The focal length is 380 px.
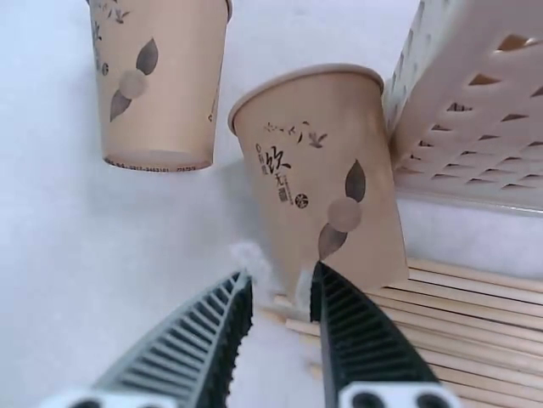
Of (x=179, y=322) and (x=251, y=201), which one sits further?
(x=251, y=201)

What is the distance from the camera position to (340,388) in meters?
0.083

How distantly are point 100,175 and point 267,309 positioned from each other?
0.404 ft

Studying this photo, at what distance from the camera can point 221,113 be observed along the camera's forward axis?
0.743 feet

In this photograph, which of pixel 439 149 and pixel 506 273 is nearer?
pixel 439 149

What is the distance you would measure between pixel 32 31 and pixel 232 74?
12.7 cm

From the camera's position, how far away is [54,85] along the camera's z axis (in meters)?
0.233

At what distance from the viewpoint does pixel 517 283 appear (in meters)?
0.190

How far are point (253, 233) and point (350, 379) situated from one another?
0.135 metres

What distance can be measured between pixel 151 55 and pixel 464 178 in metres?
0.146

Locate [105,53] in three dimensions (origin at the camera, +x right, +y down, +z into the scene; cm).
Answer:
(-6.6, -6.2, 16.3)

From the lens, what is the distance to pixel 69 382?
0.212 meters

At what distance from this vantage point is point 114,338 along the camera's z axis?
212 millimetres

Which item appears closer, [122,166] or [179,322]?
[179,322]

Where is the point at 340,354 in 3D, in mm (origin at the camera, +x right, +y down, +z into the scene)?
(19, 37, 93)

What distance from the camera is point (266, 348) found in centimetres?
19.9

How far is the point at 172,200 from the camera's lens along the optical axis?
0.726 feet

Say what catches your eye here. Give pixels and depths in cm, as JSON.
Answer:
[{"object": "upright cup", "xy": [156, 77], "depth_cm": 16.1}]
